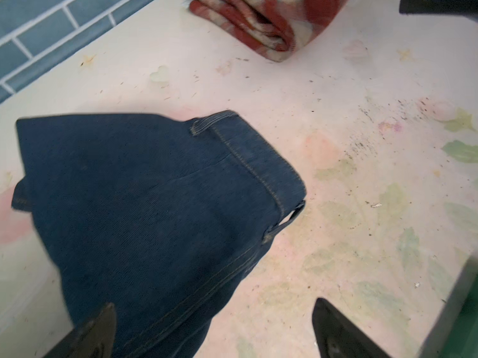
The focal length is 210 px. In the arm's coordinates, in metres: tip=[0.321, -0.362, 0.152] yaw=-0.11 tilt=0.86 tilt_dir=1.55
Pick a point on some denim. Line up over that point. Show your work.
Denim: at (151, 170)
Going straight down, the gripper lands at: (222, 293)
Error right in the picture: about -0.081 m
Error up in the picture: about 0.122 m
Picture right, in the arm's axes = (cos(yaw), sin(yaw)) = (cos(-0.11), sin(-0.11)) = (0.994, -0.110)
Picture up, in the arm's axes = (-sin(yaw), cos(yaw)) = (0.110, 0.994)
Move = error right * picture right + error up * picture up = -0.081 * (0.994, -0.110) + 0.122 * (0.110, 0.994) = (-0.067, 0.130) m
Target = tip + move = (0.321, -0.362) + (-0.067, 0.130) = (0.254, -0.232) m
Length of the move = sqrt((-0.067)^2 + 0.130^2) = 0.146 m
Lined up to begin with (within 0.02 m)? 0.146 >= 0.02, so no
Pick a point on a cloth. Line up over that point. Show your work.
Cloth: at (274, 11)
Going straight down, the gripper lands at: (222, 293)
Error right in the picture: about 0.081 m
Error up in the picture: about 0.330 m
Picture right, in the arm's axes = (cos(yaw), sin(yaw)) = (cos(-0.11), sin(-0.11)) = (0.994, -0.110)
Picture up, in the arm's axes = (-sin(yaw), cos(yaw)) = (0.110, 0.994)
Move = error right * picture right + error up * picture up = 0.081 * (0.994, -0.110) + 0.330 * (0.110, 0.994) = (0.117, 0.319) m
Target = tip + move = (0.321, -0.362) + (0.117, 0.319) = (0.438, -0.043) m
Length of the move = sqrt(0.117^2 + 0.319^2) = 0.340 m
Lined up to begin with (within 0.02 m)? 0.340 >= 0.02, so no
